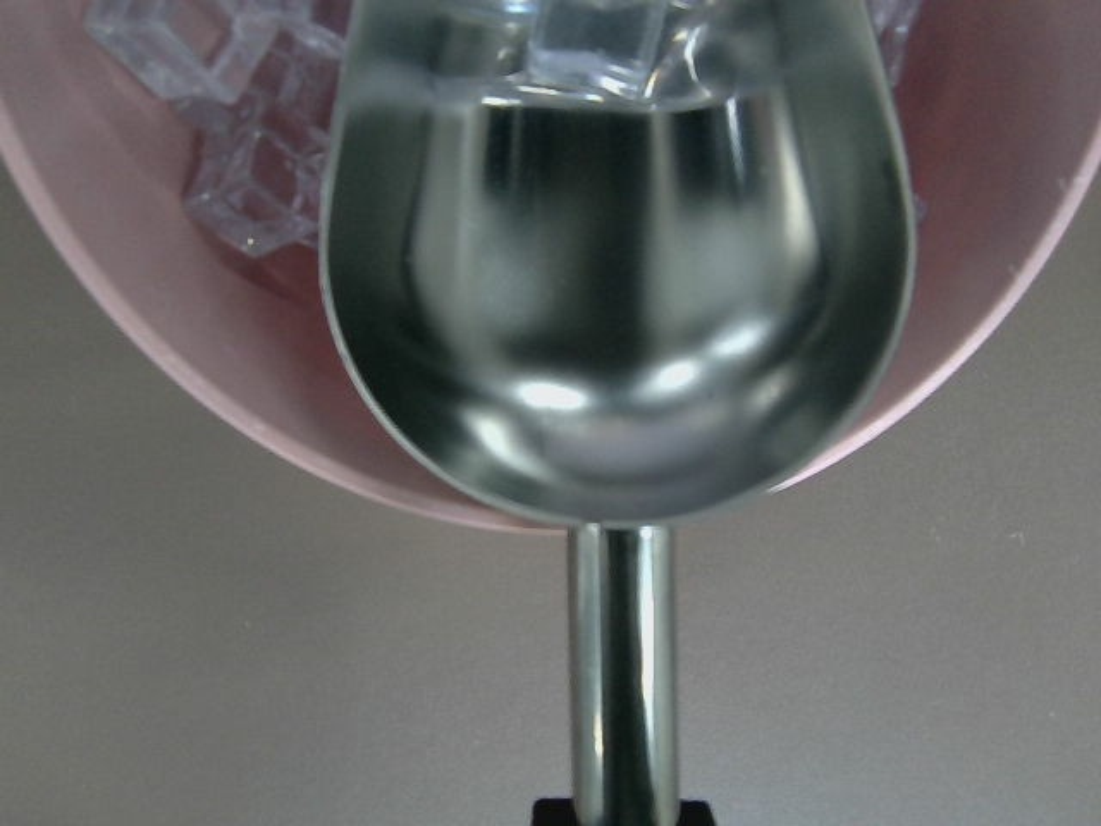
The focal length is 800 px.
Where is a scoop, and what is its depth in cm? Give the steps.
Pixel: (613, 310)
Opposite edges: (375, 413), (852, 413)
Size in the image = 852 - 375 = 477 px
Real size ≈ 7.8 cm
Depth = focal length * real size / size in the image = 800 * 7.8 / 477 = 13.1 cm
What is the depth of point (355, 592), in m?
0.236
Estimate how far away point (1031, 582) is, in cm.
25.8
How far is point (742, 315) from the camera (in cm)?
13.7
